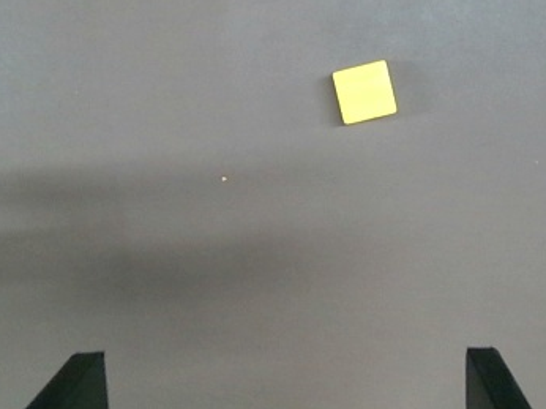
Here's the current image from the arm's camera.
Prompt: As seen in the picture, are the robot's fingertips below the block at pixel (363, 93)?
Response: Yes.

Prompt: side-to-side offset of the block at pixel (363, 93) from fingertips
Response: That's 4.8 centimetres to the right.

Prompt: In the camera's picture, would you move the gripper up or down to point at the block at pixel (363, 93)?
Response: Direction: up.

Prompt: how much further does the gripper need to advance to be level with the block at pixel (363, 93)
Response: Estimated 40.9 centimetres.

